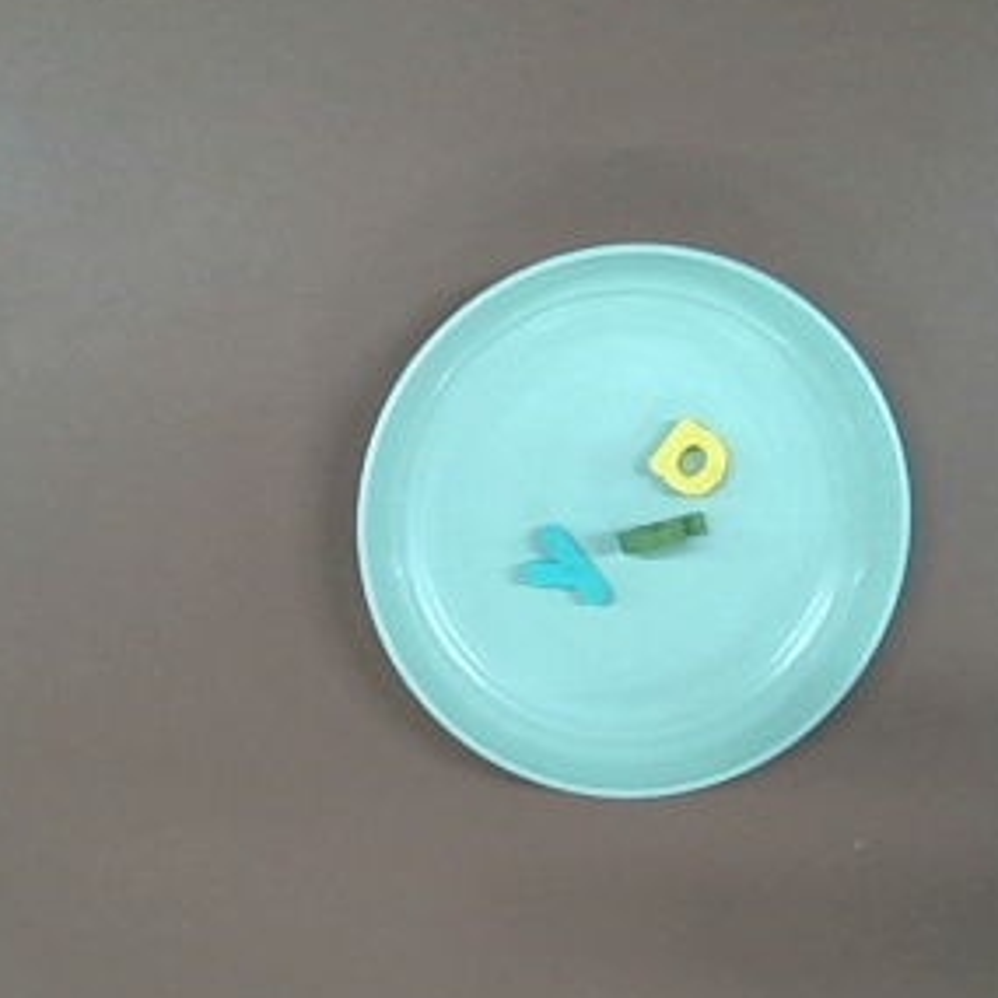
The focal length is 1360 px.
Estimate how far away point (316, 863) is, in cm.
53.7
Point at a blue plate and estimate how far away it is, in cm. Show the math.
Position in the image: (537, 404)
Opposite edges: (358, 521), (908, 521)
Size in pixels = 908 - 358 = 550 px
Physical size ≈ 19.8 cm
Depth = focal length × physical size / size in pixels = 1360 × 19.8 / 550 = 49.0 cm
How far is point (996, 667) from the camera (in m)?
0.520
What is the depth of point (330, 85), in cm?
48.3
